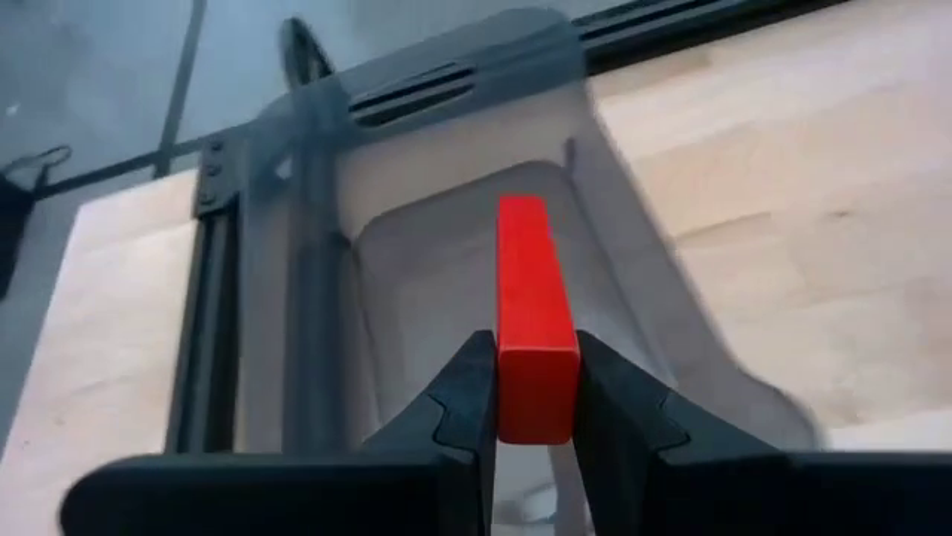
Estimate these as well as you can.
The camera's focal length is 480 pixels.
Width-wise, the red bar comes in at 0.014 m.
